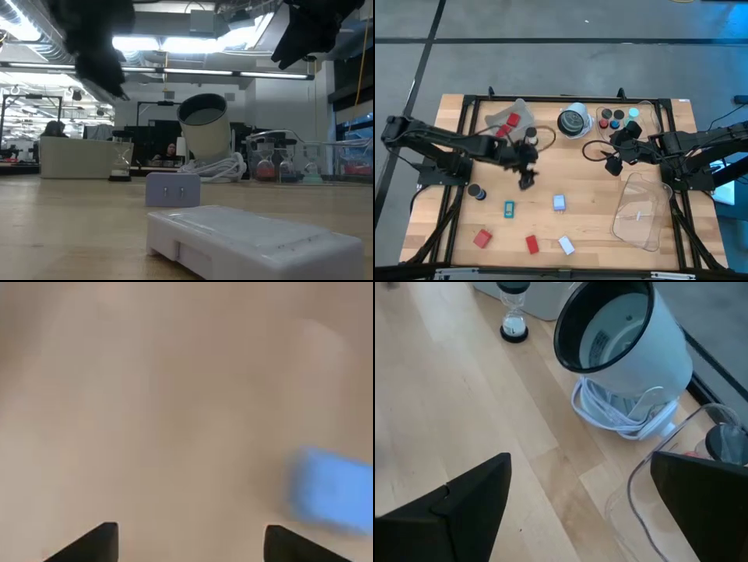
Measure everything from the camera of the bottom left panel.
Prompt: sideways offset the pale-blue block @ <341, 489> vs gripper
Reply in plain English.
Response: Just about 110 millimetres to the right.

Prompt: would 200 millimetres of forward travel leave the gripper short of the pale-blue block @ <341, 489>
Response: no

